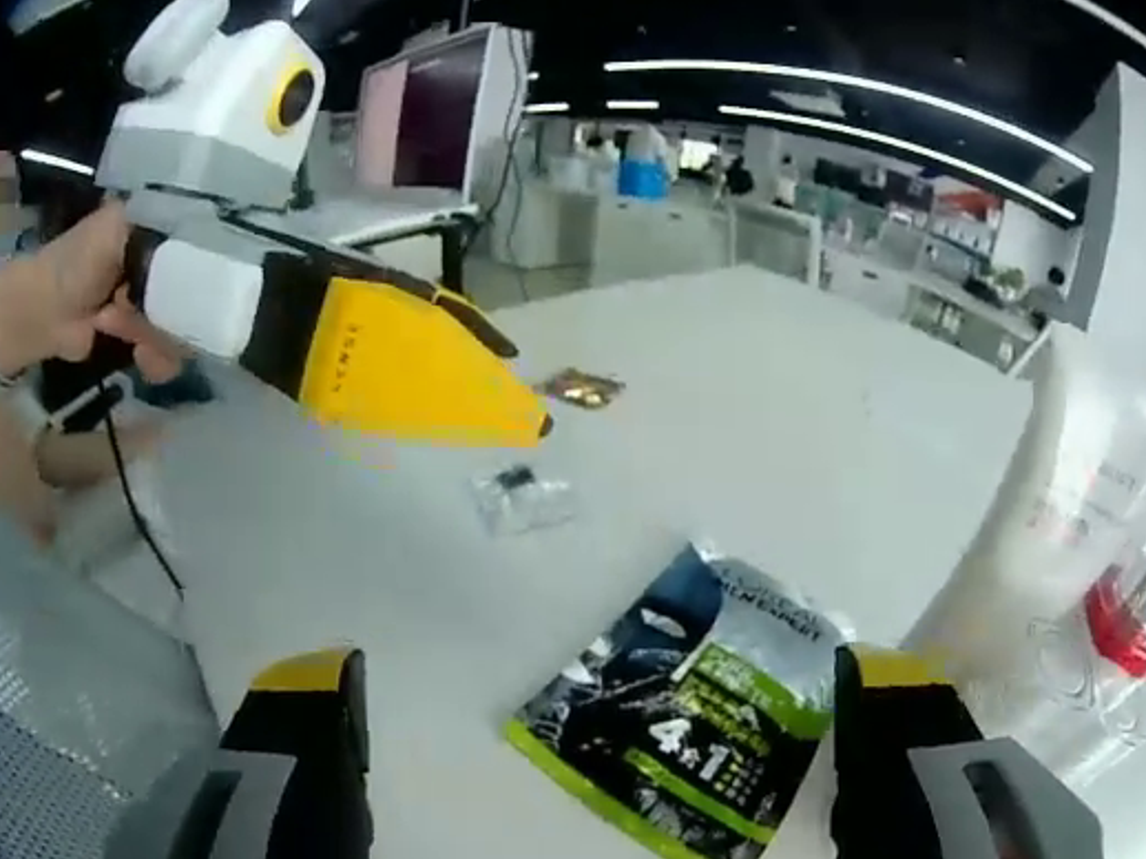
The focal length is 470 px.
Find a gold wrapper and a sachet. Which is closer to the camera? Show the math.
Gold wrapper: at (578, 386), depth ≈ 42.0 cm
Sachet: at (693, 736), depth ≈ 16.8 cm
Depths: 16.8 < 42.0
Closer: sachet
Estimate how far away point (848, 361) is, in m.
0.564
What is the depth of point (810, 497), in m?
0.316
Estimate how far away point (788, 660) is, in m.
0.201
